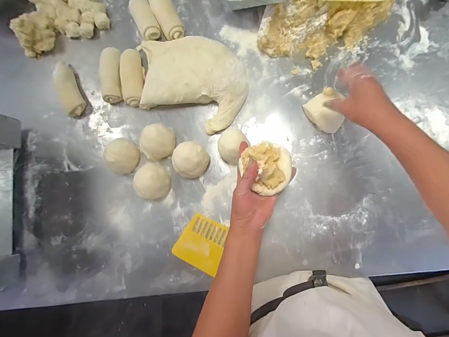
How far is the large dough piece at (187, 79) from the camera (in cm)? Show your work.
Endpoints: (143, 85), (248, 85)
Real span ≈ 27.0 cm
Span in pixels = 248 - 143 = 105 px
Focal length ≈ 210 px
Distance from the camera = focal length * real span / span in pixels = 210 * 27.0 / 105 = 54.0 cm
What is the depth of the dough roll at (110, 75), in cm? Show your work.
Endpoints: (109, 47), (111, 104)
Real span ≈ 15.6 cm
Span in pixels = sqrt((111 - 109)^2 + (104 - 47)^2) = 57 px
Distance from the camera = focal length * real span / span in pixels = 210 * 15.6 / 57 = 57.5 cm
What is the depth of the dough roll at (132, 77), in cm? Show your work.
Endpoints: (129, 48), (134, 106)
Real span ≈ 15.8 cm
Span in pixels = sqrt((134 - 129)^2 + (106 - 48)^2) = 58 px
Distance from the camera = focal length * real span / span in pixels = 210 * 15.8 / 58 = 57.2 cm
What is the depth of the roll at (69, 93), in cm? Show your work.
Endpoints: (57, 63), (79, 116)
Real span ≈ 16.5 cm
Span in pixels = sqrt((79 - 57)^2 + (116 - 63)^2) = 57 px
Distance from the camera = focal length * real span / span in pixels = 210 * 16.5 / 57 = 60.8 cm
